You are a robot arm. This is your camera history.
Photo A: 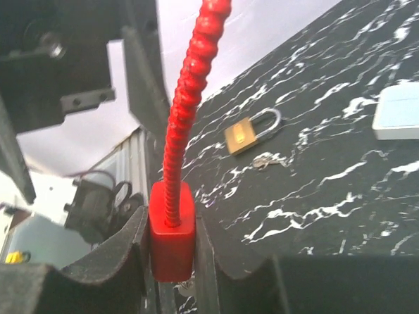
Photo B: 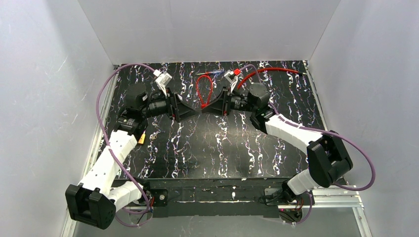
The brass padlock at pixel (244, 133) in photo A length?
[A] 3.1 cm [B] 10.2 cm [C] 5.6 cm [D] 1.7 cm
[B] 10.2 cm

